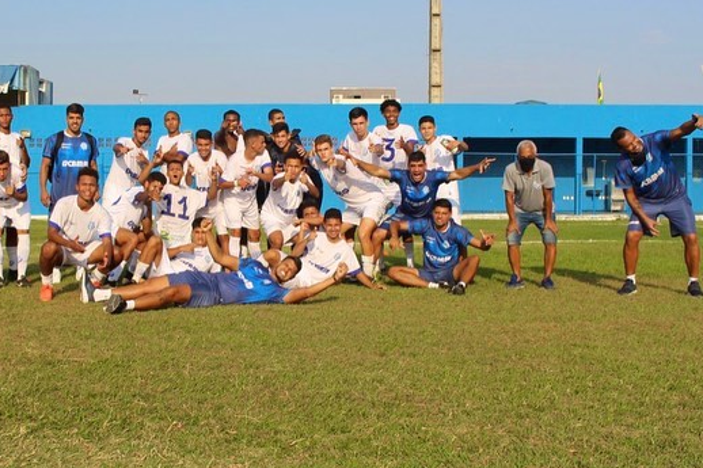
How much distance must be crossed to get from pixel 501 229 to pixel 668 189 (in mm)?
13547

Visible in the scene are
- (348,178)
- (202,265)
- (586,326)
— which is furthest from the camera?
(348,178)

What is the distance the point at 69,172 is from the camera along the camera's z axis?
11.6 m

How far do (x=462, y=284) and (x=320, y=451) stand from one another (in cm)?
605

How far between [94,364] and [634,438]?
355 centimetres

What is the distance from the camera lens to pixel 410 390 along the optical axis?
18.3 feet

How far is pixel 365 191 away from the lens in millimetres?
12205

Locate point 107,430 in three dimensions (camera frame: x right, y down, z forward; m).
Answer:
(-1.25, 1.01, 4.68)

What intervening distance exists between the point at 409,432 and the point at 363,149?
26.0 ft

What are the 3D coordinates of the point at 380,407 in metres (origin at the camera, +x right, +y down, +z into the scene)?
(0.16, 0.98, 5.17)

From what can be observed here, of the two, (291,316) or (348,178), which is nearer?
(291,316)

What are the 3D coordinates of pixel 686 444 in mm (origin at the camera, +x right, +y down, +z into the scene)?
(1636, 1029, 4541)

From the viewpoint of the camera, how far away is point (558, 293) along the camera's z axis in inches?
406

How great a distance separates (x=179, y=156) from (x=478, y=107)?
25482mm

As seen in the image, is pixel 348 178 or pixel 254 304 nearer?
pixel 254 304

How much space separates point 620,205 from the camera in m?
36.1

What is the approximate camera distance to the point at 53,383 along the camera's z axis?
5.64 meters

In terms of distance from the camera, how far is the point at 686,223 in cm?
1048

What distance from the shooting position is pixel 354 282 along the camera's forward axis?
1129cm

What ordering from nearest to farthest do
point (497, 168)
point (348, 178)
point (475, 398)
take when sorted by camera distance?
point (475, 398)
point (348, 178)
point (497, 168)

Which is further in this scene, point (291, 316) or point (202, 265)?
point (202, 265)

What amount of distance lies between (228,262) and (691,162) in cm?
2908

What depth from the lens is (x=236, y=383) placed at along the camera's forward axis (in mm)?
5706
